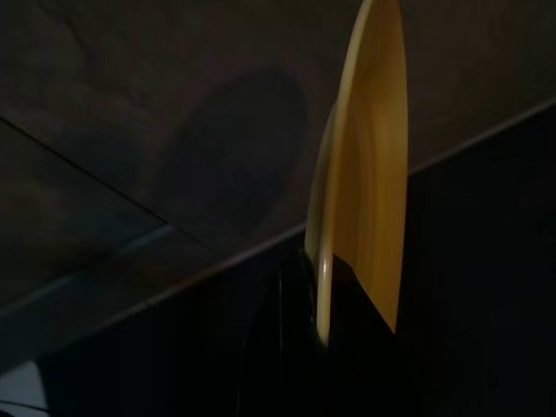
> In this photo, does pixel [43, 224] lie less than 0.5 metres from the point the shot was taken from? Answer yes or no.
Yes.
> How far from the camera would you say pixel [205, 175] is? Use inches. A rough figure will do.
15 inches.
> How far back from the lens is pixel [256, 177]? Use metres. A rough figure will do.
0.45 metres.
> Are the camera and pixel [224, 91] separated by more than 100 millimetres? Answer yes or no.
Yes.
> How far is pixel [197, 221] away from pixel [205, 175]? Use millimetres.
111 millimetres.
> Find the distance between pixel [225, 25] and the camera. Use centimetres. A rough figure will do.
24 centimetres.
